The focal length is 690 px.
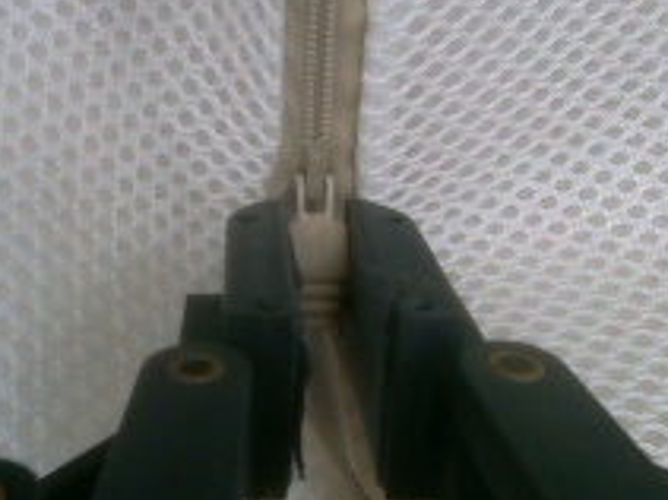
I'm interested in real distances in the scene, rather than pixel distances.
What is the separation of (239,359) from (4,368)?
0.060 m

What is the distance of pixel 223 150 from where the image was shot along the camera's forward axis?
9.7cm

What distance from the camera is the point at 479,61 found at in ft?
0.401

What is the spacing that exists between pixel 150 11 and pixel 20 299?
53 millimetres

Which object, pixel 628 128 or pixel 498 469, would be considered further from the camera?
pixel 628 128

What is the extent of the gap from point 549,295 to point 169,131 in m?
0.066

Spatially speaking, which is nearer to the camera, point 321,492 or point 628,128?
point 321,492

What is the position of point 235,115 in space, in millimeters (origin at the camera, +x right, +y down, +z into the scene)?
(-14, -19, 97)

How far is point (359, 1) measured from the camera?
96 mm

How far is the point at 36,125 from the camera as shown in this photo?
10.9 cm

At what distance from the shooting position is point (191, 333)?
0.240 feet

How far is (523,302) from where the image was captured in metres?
0.114

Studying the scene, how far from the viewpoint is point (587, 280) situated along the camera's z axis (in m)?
0.124

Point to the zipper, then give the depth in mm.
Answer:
(324, 20), 95 mm

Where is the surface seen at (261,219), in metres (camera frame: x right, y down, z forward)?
(-0.010, -0.004, 0.089)

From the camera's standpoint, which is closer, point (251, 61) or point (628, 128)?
point (251, 61)

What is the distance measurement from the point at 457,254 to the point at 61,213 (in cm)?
6.2

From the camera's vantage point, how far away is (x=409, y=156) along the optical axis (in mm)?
106
